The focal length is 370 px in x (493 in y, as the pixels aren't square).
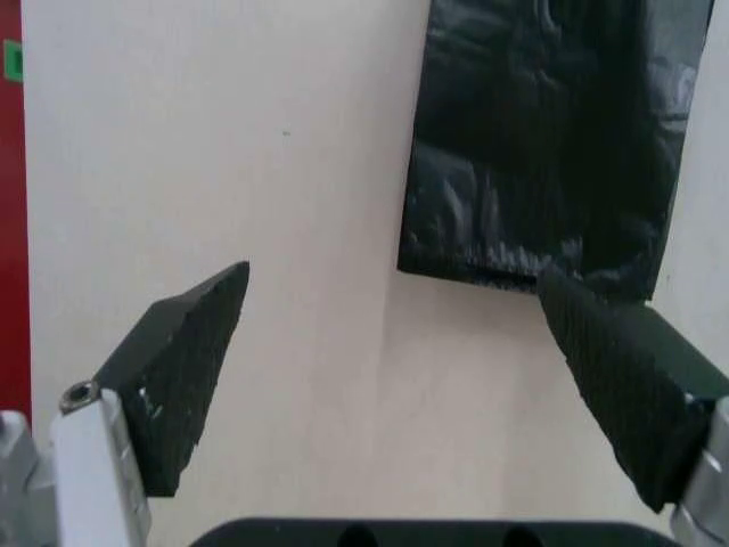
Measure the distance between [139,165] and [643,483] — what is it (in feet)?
1.56

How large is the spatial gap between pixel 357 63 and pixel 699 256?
18.58 inches

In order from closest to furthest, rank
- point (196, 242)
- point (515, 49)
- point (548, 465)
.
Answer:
point (515, 49) < point (196, 242) < point (548, 465)

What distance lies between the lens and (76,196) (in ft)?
1.36

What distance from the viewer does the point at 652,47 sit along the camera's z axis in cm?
38.0

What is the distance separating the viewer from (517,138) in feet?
1.27

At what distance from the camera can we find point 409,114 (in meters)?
0.42

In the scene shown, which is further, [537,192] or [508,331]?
[508,331]

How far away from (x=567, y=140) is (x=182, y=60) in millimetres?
419

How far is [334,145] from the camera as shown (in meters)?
0.42

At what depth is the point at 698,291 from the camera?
0.48 metres

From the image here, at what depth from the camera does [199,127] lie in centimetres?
41.1

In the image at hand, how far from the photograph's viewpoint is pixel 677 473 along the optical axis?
74 millimetres

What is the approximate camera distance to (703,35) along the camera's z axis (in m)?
0.39

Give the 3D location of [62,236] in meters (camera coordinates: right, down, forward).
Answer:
(-0.347, -0.034, 0.420)

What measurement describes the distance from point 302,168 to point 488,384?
315 mm

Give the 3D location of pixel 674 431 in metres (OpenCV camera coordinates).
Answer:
(0.061, 0.023, 0.072)

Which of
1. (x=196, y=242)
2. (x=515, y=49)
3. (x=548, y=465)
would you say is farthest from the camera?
(x=548, y=465)

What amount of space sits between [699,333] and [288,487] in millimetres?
571

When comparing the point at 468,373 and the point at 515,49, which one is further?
the point at 468,373

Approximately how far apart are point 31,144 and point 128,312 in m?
0.17

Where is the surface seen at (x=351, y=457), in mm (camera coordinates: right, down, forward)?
(-15, 182, 492)

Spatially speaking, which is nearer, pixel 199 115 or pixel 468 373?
pixel 199 115
